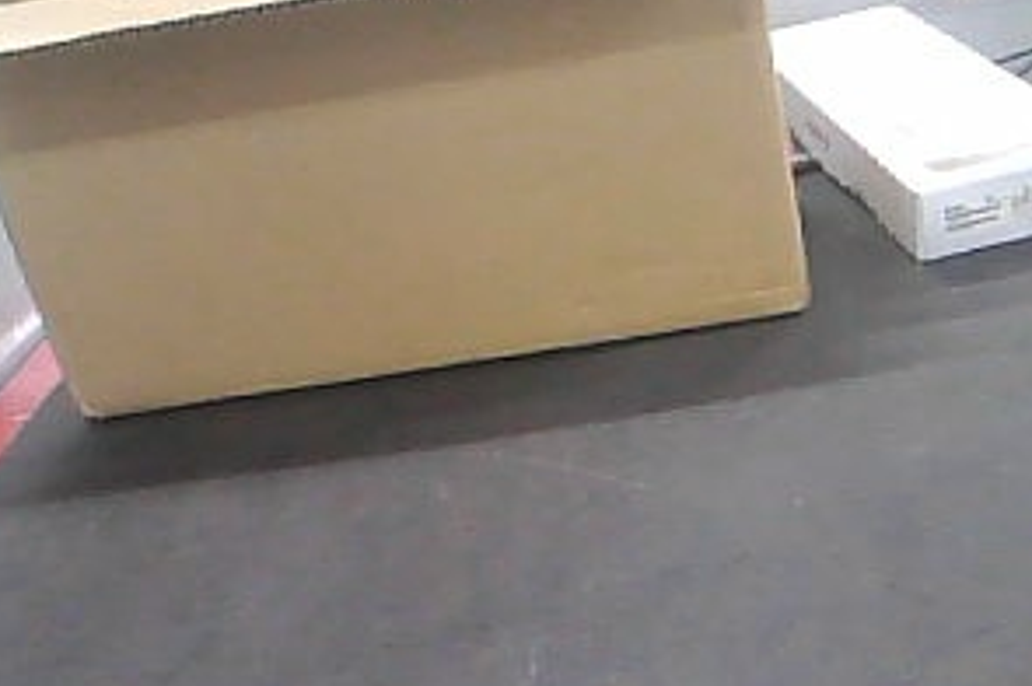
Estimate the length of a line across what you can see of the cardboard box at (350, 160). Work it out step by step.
Physical size: about 43.9 cm
Endpoints: (3, 216), (774, 94)
Apparent size = sqrt((774 - 3)^2 + (216 - 94)^2) = 781 px
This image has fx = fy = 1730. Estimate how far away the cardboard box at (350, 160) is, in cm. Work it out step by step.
Depth = focal length * physical size / apparent size = 1730 * 43.9 / 781 = 97.2 cm
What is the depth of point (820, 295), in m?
1.051
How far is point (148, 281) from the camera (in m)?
1.010
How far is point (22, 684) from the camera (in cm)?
77.4
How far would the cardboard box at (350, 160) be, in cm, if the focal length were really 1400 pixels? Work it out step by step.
Depth = focal length * physical size / apparent size = 1400 * 43.9 / 781 = 78.7 cm
